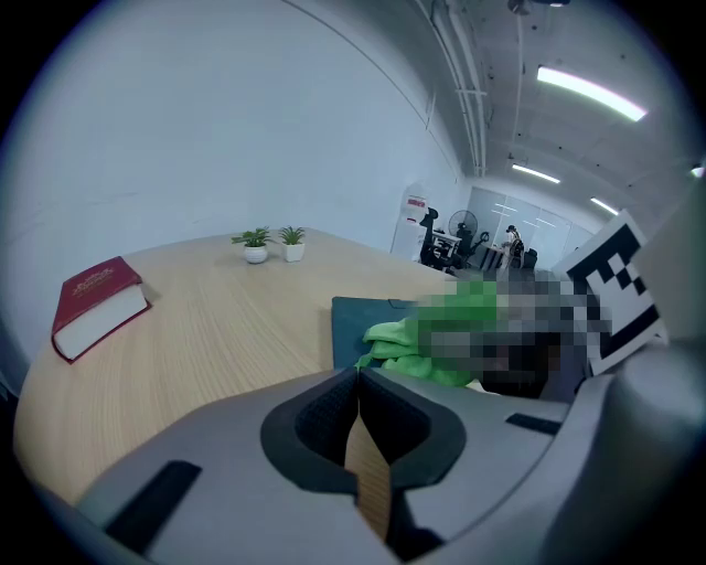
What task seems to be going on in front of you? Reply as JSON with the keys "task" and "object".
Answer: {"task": "handling a cloth on a table", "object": "green cloth"}
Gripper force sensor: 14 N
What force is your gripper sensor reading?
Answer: My gripper force sensor reads 14 N.
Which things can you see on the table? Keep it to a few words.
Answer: Thick book, two potted plants, green cloth, dark flat item
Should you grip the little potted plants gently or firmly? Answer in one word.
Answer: Gently
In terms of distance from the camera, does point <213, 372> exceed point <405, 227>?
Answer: no
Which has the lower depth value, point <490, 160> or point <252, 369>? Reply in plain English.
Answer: Between point <490, 160> and point <252, 369>, the lens is nearest to point <252, 369>.
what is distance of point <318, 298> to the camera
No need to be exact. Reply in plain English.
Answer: Seen from the camera, point <318, 298> lies at a depth of 29 centimetres.
